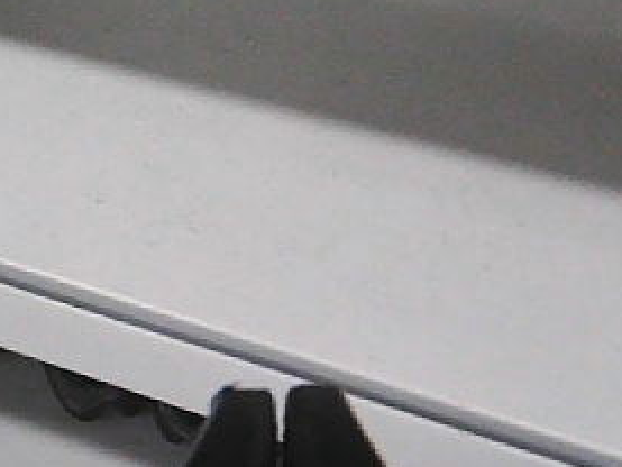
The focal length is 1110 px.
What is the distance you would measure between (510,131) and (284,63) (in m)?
0.115

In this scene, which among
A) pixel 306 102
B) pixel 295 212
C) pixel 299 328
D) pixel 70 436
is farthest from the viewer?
pixel 70 436

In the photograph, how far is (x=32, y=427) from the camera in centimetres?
72.8

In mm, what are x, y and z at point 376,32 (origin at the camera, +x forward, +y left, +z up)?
(557, -34, 101)

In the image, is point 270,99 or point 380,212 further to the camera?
point 270,99

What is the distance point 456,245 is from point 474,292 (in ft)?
0.086

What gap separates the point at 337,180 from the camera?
470 millimetres

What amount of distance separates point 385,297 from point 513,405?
65 mm

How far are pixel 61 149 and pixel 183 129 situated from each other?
0.054 m

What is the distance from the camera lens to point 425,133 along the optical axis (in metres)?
0.497

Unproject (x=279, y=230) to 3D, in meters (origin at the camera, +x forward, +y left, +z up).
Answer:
(0.446, 0.012, 0.001)

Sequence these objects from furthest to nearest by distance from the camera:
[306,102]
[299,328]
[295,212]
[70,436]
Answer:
[70,436], [306,102], [295,212], [299,328]

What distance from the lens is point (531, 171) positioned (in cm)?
47.8

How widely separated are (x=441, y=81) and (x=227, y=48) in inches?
4.17

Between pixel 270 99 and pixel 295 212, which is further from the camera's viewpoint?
pixel 270 99

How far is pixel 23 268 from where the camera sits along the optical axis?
1.404ft

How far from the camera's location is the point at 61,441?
2.365 feet

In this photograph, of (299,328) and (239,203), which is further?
(239,203)

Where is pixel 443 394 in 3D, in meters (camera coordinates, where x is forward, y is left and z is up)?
(0.385, -0.046, -0.055)

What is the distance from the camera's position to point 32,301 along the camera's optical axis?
42.5 cm

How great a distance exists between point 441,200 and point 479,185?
0.020 meters

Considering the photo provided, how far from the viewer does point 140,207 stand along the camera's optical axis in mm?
454

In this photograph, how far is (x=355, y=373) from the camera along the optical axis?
15.42 inches
